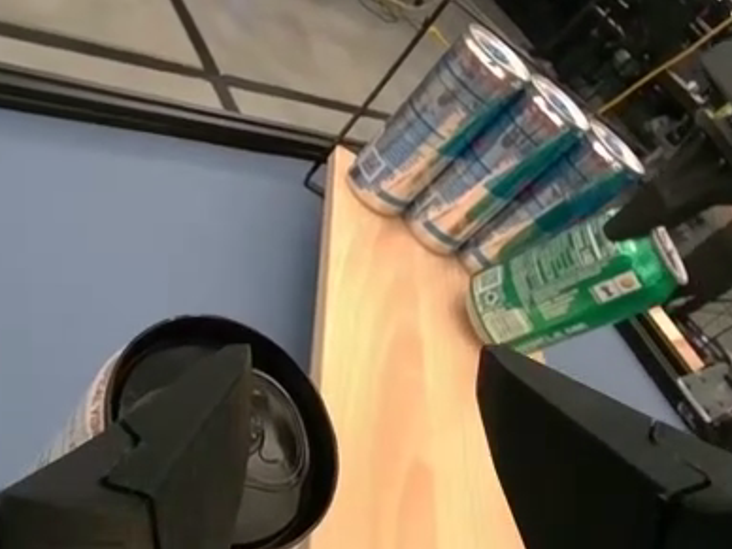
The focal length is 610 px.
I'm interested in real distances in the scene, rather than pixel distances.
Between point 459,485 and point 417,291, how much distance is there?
0.462 ft

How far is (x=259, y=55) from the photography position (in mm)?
2204

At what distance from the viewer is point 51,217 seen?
1.006 ft

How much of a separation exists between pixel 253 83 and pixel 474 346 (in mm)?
1824

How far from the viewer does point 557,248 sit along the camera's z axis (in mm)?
391

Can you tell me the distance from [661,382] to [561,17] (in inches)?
121.59

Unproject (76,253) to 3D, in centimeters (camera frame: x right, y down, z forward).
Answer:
(-14.9, -1.1, 30.2)

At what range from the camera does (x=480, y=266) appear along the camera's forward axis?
1.530 ft

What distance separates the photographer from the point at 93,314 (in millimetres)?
288

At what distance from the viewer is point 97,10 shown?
1.835 m

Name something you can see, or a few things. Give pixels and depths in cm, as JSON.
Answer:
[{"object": "green can", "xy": [578, 280], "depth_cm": 37.6}, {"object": "silver can", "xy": [289, 440], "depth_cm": 13.3}, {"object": "shelf", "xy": [408, 391], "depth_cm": 36.2}]

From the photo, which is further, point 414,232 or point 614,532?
point 414,232

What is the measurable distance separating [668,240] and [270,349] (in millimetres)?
289

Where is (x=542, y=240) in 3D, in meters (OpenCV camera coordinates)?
(0.114, -0.022, 0.414)

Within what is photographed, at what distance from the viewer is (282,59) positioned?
2.312 metres

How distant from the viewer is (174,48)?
196.8cm

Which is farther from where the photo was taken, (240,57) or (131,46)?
(240,57)

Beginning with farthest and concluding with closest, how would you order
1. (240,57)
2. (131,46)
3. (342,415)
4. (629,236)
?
(240,57) → (131,46) → (629,236) → (342,415)
